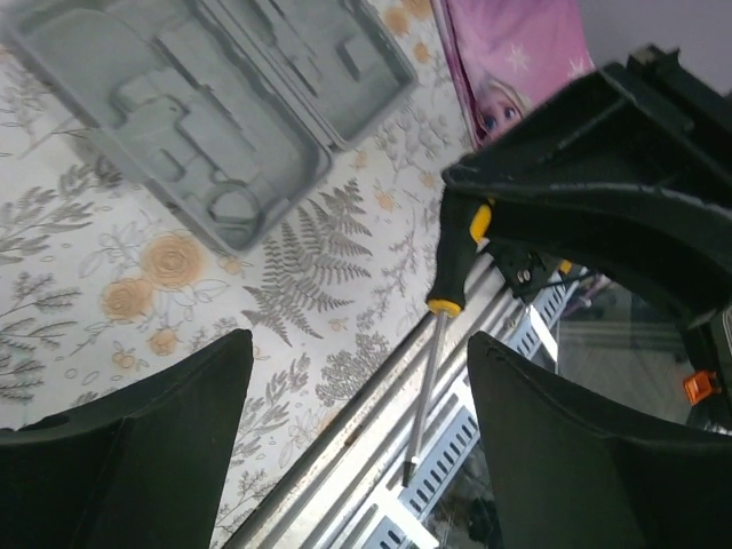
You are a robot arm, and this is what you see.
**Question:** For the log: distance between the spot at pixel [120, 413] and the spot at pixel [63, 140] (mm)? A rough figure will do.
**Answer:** Best guess: 288 millimeters.

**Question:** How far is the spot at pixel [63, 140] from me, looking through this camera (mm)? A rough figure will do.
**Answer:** 289 millimeters from the camera.

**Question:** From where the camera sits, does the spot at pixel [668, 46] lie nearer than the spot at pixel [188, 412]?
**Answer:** No

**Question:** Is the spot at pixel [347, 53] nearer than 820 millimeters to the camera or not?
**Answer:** Yes

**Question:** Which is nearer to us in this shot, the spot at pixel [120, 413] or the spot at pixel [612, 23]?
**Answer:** The closer one is the spot at pixel [120, 413].

